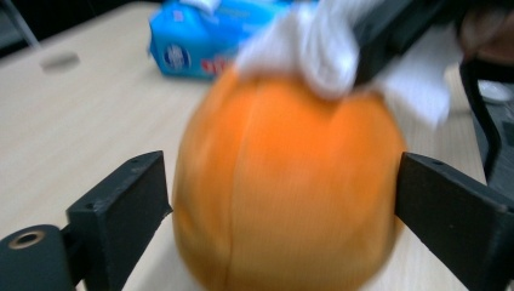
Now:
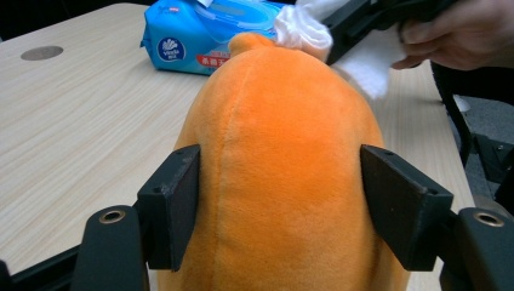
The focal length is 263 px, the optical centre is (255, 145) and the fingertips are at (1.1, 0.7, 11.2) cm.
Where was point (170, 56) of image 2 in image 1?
[175, 63]
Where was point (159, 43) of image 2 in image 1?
[165, 51]
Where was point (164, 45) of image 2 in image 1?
[169, 53]
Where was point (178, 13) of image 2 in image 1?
[183, 22]
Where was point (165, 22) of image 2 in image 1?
[170, 31]
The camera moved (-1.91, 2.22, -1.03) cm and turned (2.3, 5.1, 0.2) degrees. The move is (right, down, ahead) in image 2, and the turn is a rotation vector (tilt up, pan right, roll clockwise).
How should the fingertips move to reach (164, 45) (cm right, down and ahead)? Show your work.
In image 1: (169, 53)
Lens distortion: small
Without the rotation = (169, 53) rotated by (-2.3, -5.1, -0.2) degrees = (143, 62)
Parallax in x = 143 - 164 = -21 px
Pixels from centre = 143 - 255 = -112 px
Depth = (focal length * move right - pixels from centre * move ahead) / parallax = (263 * (-1.91) - (-112) * (-1.03)) / (-21) = (-502.33 - 115.36) / (-21) = -617.69 / (-21) = 29.4 cm
Right of the camera = (x - centre x) * depth / focal length = (164 - 255) * 29.4 / 263 = -10.2 cm
Down from the camera = (y - centre y) * depth / focal length = (45 - 145) * 29.4 / 263 = -11.2 cm
Offset = (right, down, depth) - fingertips = (-10.2, -11.2, 29.4) - (1.1, 0.7, 11.2) = (-11.3, -11.9, 18.2) cm
Would the fingertips close on that exact spot? no
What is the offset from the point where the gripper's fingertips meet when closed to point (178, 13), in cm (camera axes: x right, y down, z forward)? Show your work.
In image 1: (183, 22)
Lens distortion: small
Without the rotation = (183, 22) rotated by (-2.3, -5.1, -0.2) degrees = (158, 32)
Parallax in x = 158 - 178 = -20 px
Pixels from centre = 158 - 255 = -97 px
Depth = (focal length * move right - pixels from centre * move ahead) / parallax = (263 * (-1.91) - (-97) * (-1.03)) / (-20) = (-502.33 - 99.91) / (-20) = -602.24 / (-20) = 30.1 cm
Right of the camera = (x - centre x) * depth / focal length = (178 - 255) * 30.1 / 263 = -8.8 cm
Down from the camera = (y - centre y) * depth / focal length = (13 - 145) * 30.1 / 263 = -15.1 cm
Offset = (right, down, depth) - fingertips = (-8.8, -15.1, 30.1) - (1.1, 0.7, 11.2) = (-9.9, -15.8, 18.9) cm
Would the fingertips close on that exact spot? no
